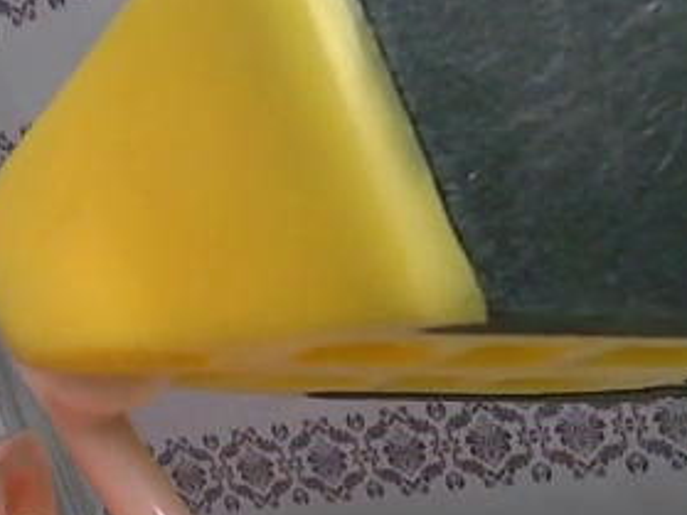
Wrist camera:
Operator: What is the distance between the camera and the surface at <451, 107> in m?
Robot: 0.065
Operator: depth from camera for the pink earbud @ <134, 489>
In m, please.
Robot: 0.079
Operator: Are the camera and the surface at <267, 161> separated by more than 0.1 m? (Y/N)
Robot: N.
Operator: What's the length of the vector from the pink earbud @ <134, 489> to the surface at <107, 166> in m?
Robot: 0.027
Operator: Say the depth of the surface at <363, 267>. In m, please.
Robot: 0.064
Operator: Estimate the real-world distance between the surface at <40, 129> and the surface at <57, 264>. In m, please.
Robot: 0.011
Operator: The surface at <40, 129>: less than 0.1 m from camera? (Y/N)
Robot: Y.
